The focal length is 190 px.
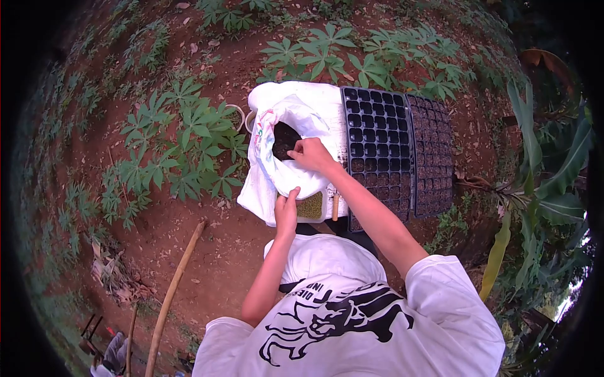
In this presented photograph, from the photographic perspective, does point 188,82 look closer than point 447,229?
Yes

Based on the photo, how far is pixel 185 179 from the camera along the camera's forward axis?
78.8cm

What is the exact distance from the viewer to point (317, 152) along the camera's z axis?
1.521ft

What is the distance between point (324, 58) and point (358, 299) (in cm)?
83.3

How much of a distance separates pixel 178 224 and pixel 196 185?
0.680 m

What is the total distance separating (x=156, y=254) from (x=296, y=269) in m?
1.640

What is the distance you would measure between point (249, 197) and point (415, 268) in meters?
0.633

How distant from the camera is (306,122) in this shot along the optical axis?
53.8cm

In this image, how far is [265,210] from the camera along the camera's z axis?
2.104ft

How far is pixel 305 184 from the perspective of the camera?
1.570 feet

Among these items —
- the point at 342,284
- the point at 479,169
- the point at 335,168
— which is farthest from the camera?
the point at 479,169

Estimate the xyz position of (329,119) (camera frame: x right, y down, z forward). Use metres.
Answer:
(0.080, -0.261, 0.646)

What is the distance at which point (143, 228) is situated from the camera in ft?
3.995

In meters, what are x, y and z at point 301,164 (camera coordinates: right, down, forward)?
(-0.012, -0.075, 0.485)

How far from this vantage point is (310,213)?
64.5 centimetres

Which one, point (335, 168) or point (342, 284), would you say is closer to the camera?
point (342, 284)

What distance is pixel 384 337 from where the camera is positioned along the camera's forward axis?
184mm

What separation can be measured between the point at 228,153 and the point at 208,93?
0.522m

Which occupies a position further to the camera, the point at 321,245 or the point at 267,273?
the point at 321,245

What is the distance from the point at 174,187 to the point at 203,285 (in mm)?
1109

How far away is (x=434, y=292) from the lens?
194mm

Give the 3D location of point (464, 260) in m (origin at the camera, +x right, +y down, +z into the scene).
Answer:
(1.741, 0.734, 1.501)

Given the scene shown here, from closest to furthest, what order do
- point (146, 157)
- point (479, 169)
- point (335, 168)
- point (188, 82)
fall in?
point (335, 168)
point (188, 82)
point (146, 157)
point (479, 169)
